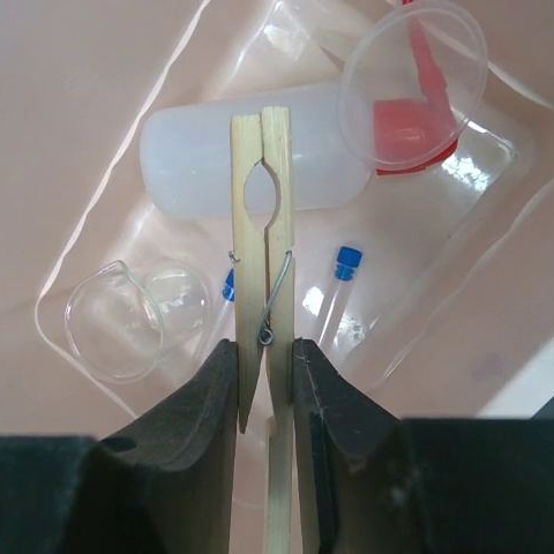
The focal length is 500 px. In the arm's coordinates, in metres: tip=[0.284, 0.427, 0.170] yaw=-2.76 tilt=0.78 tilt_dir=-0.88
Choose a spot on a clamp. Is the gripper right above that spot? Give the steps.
Clamp: pixel (264, 231)
Spot straight below the gripper: (331, 278)
Gap right in the picture ≈ 0.008 m (measured parallel to the ground, though from here the point appears left of the landing spot)
Gap up in the picture ≈ 0.032 m
Picture right, in the arm's axes = (cos(yaw), sin(yaw)) = (cos(-2.76), sin(-2.76)) = (-0.928, -0.372)
Picture up, in the arm's axes = (-sin(yaw), cos(yaw)) = (0.372, -0.928)
Move = gap right · picture right + gap up · picture up = 0.008 · (-0.928, -0.372) + 0.032 · (0.372, -0.928) = (0.004, -0.033) m
New position = tip + move = (0.284, 0.427) + (0.004, -0.033) = (0.288, 0.394) m
Length of the move = √(0.004² + (-0.033)²) = 0.033 m
Lined up (within 0.02 m)? 0.033 ≥ 0.02, so no
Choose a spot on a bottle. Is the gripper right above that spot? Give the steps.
Bottle: pixel (197, 162)
Spot straight below the gripper: (331, 278)
Gap right in the picture ≈ -0.056 m
Gap up in the picture ≈ 0.062 m
Picture right, in the arm's axes = (cos(yaw), sin(yaw)) = (cos(-2.76), sin(-2.76)) = (-0.928, -0.372)
Picture up, in the arm's axes = (-sin(yaw), cos(yaw)) = (0.372, -0.928)
Move = gap right · picture right + gap up · picture up = -0.056 · (-0.928, -0.372) + 0.062 · (0.372, -0.928) = (0.075, -0.037) m
New position = tip + move = (0.284, 0.427) + (0.075, -0.037) = (0.359, 0.390) m
Length of the move = √(0.075² + (-0.037)²) = 0.084 m
Lined up (within 0.02 m)? 0.084 ≥ 0.02, so no
